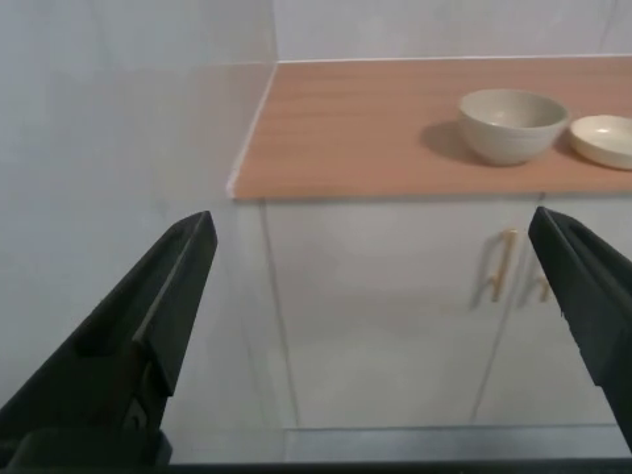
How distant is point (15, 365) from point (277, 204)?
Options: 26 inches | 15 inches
15 inches
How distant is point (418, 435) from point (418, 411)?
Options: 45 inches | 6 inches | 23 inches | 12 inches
6 inches
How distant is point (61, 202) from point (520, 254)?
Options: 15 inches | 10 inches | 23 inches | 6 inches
23 inches
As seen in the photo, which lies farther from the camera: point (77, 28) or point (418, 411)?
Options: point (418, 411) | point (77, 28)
point (418, 411)
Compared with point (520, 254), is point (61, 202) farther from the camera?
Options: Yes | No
No
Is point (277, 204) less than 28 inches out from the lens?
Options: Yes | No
Yes
